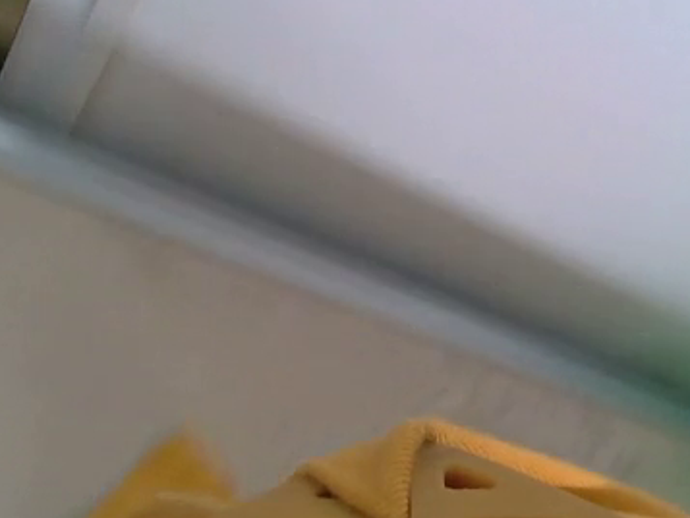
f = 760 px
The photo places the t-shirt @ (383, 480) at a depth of 8.1 centimeters.
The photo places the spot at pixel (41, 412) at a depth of 45.2 centimeters.
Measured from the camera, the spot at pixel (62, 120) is 61.4 centimeters away.
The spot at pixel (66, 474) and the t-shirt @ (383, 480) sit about 40.7 centimeters from each other.
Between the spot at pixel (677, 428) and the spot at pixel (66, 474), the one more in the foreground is the spot at pixel (66, 474).
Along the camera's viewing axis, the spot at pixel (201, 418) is 50.5 centimeters out.
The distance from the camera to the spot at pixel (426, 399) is 62.4 centimeters.
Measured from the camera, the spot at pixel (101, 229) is 53.7 centimeters away.
